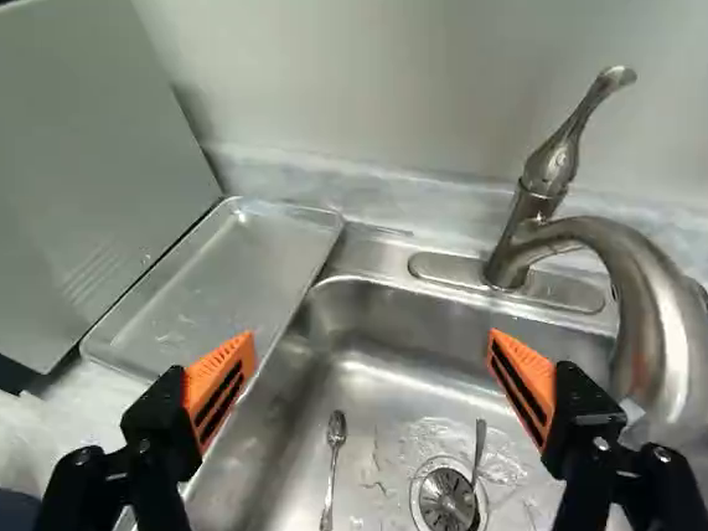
the spot at pixel x=428, y=486 distance from lens (centimeters): 44.0
camera range to the spot at pixel x=492, y=498 (centimeters): 42.1
farther-by the drain near x=439, y=503 vs the spot at pixel x=665, y=263 (centimeters): 26.4
